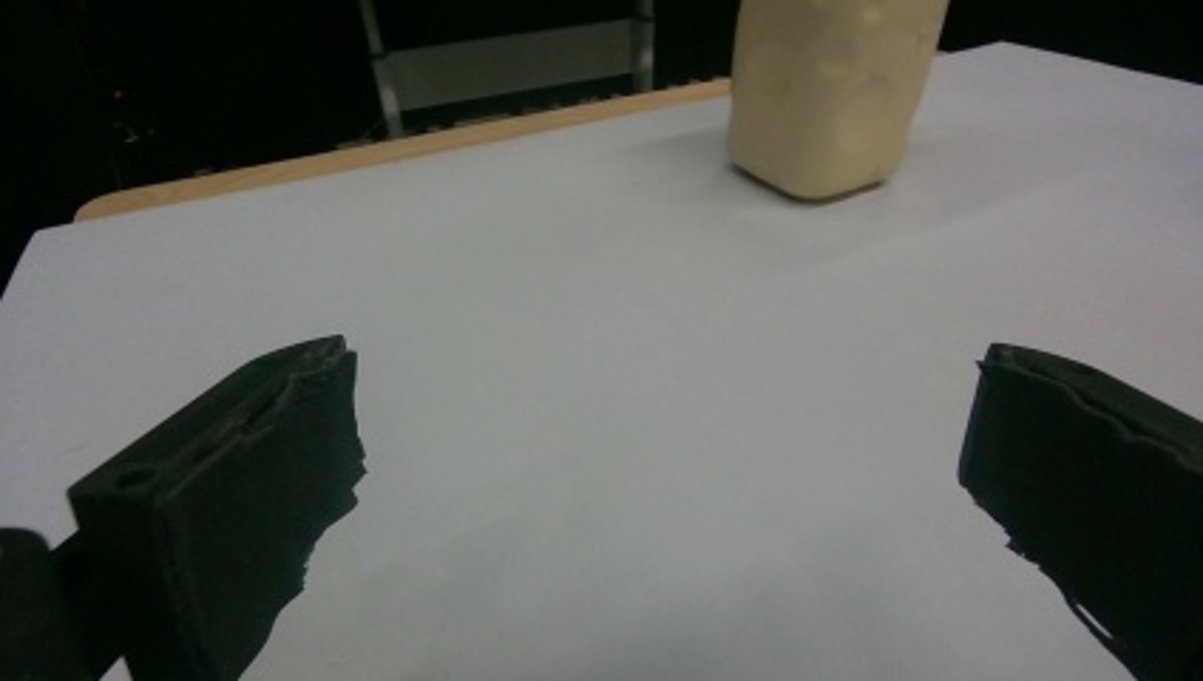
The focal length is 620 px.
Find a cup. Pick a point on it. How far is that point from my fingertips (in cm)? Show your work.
Where the fingertips would meet: at (653, 381), depth ≈ 11.4 cm
Cup: at (829, 92), depth ≈ 30.3 cm
Forward = object depth − fingertip depth = 30.3 − 11.4 = 18.9 cm
Right of the fingertips ≈ 10.3 cm
Down from the fingertips ≈ -13.0 cm
Straight-line distance = √(forward² + right² + down²) = √(18.9² + 10.3² + (-13.0)²) = 25.1 cm
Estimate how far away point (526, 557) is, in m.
0.18
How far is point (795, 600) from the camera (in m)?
0.17
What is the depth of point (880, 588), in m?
0.17
